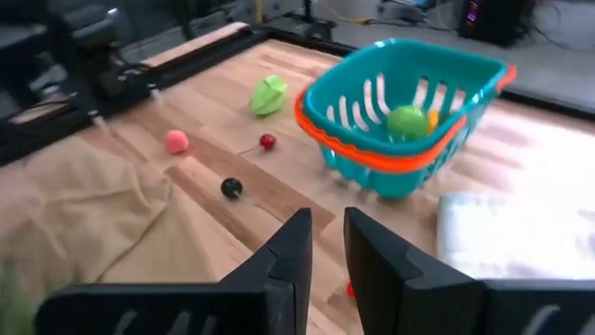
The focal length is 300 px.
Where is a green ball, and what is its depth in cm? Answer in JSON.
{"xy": [407, 124], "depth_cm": 37.3}
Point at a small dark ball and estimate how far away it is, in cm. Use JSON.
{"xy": [232, 187], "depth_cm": 34.7}
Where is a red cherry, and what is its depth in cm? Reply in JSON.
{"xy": [267, 139], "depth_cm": 40.8}
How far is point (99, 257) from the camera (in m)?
0.297
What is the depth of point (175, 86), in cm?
58.8
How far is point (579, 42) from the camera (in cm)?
243.8
